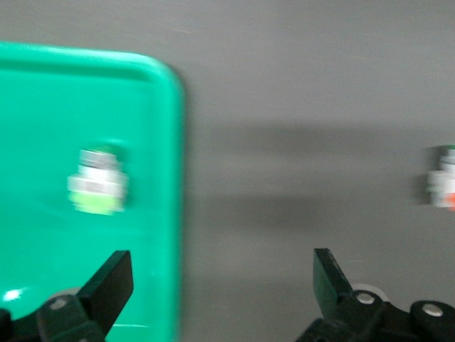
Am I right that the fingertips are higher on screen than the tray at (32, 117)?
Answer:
no
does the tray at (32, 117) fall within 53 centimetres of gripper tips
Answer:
yes
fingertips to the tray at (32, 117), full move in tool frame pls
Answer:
left by 19.5 centimetres, up by 8.3 centimetres and forward by 14.3 centimetres
